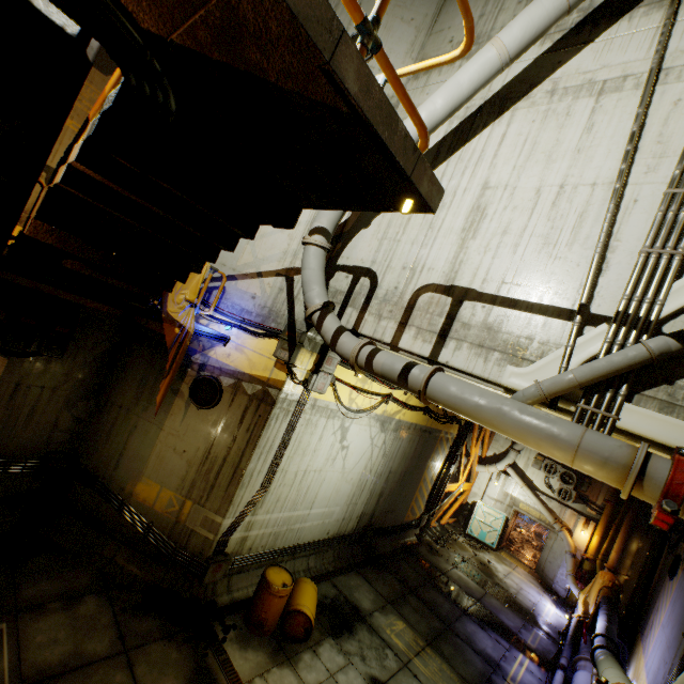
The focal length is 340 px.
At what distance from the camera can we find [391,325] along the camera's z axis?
6621 mm

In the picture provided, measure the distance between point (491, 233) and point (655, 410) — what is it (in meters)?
3.47

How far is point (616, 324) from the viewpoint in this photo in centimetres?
435

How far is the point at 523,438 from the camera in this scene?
168 inches

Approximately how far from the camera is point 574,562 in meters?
17.0

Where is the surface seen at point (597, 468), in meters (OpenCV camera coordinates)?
(2.80, 1.39, 3.74)

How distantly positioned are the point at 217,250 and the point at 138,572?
7.86 meters

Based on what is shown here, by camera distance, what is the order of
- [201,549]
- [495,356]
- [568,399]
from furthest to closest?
1. [201,549]
2. [495,356]
3. [568,399]

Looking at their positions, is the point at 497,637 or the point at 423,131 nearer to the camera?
the point at 423,131

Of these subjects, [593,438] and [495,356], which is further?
[495,356]

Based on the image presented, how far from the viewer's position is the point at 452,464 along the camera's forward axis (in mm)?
17609

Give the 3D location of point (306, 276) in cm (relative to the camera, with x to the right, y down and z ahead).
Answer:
(-74, -135, 705)

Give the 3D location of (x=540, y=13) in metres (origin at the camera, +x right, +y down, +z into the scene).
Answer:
(2.98, -4.94, 5.14)

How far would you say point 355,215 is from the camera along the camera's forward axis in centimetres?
820

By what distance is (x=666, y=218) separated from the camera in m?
4.36

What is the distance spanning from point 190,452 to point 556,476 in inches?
752

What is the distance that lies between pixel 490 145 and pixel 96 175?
6401mm

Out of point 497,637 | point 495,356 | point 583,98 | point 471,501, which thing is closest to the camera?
point 495,356

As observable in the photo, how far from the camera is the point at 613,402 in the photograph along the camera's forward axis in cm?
415

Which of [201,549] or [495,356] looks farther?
[201,549]

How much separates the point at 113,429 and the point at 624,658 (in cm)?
1658

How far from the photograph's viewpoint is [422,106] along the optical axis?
6.02 m

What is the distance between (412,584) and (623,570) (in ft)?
36.2
